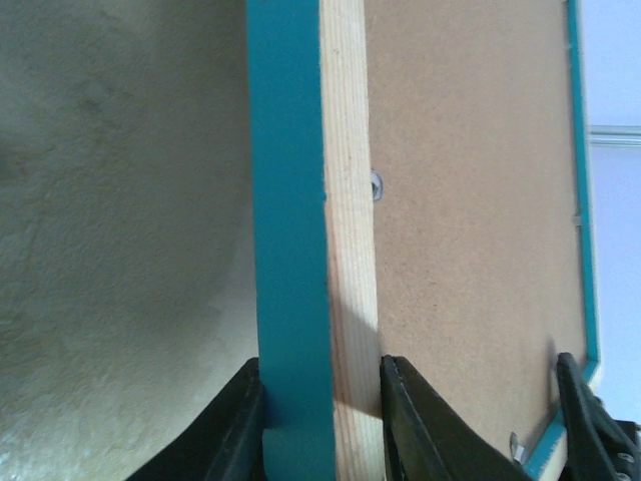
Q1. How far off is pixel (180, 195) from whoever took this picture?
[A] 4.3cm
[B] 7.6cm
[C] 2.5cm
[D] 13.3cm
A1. D

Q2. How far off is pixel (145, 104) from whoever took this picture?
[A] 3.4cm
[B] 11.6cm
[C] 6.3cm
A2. B

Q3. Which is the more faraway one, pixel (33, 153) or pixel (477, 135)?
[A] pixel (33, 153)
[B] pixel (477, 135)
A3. B

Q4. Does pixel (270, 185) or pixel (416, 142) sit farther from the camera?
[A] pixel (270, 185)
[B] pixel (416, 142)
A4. B

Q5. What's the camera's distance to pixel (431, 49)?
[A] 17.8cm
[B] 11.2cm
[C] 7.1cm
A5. A

